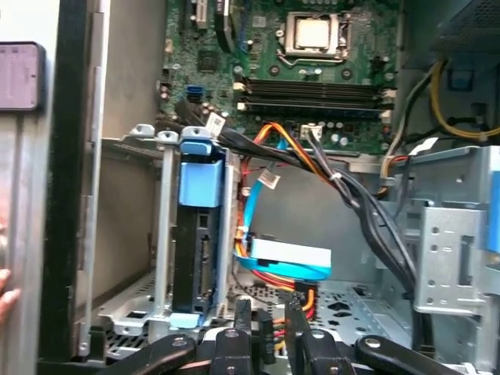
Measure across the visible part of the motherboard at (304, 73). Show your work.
Real size ≈ 24.2 cm
Edges: (164, 67), (395, 77)
Size in pixels = √((395 - 164)² + (77 - 67)²) = 231 px
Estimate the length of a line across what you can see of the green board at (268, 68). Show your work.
Real size ≈ 24.1 cm
Edges: (164, 62), (394, 77)
Size in pixels = √((394 - 164)² + (77 - 62)²) = 230 px
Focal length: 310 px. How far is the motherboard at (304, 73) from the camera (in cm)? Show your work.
Depth = focal length · real size / size in pixels = 310 · 24.2 / 231 = 32.5 cm
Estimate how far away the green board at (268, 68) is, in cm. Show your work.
Depth = focal length · real size / size in pixels = 310 · 24.1 / 230 = 32.5 cm
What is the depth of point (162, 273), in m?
0.191
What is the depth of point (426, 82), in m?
0.305
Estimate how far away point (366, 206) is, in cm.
24.1
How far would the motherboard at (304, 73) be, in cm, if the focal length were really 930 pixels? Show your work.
Depth = focal length · real size / size in pixels = 930 · 24.2 / 231 = 97.4 cm
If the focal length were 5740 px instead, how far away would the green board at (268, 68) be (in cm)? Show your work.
Depth = focal length · real size / size in pixels = 5740 · 24.1 / 230 = 601.5 cm
